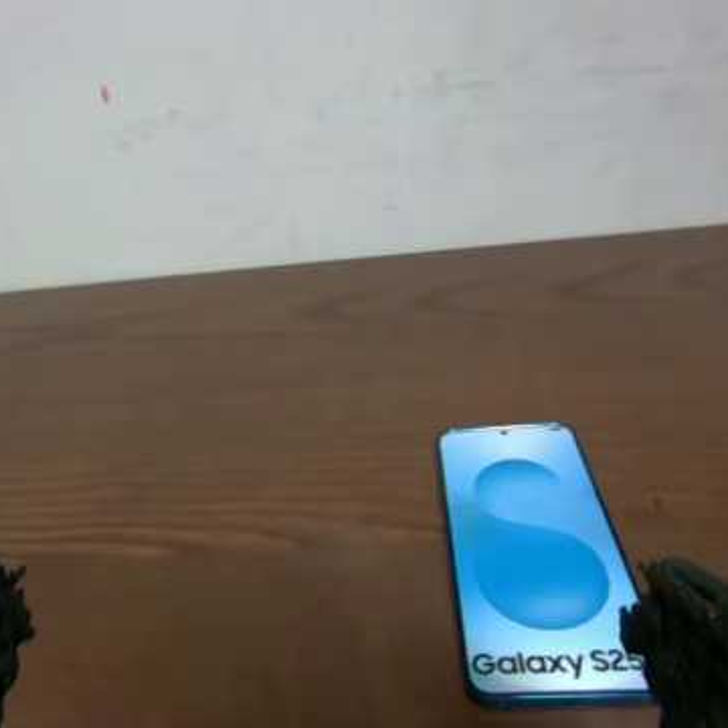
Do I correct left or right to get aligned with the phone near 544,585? Looks like right.
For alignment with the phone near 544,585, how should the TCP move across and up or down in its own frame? The gripper should go 95 mm to the right and 134 mm down.
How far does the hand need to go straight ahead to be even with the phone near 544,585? Roughly 137 mm.
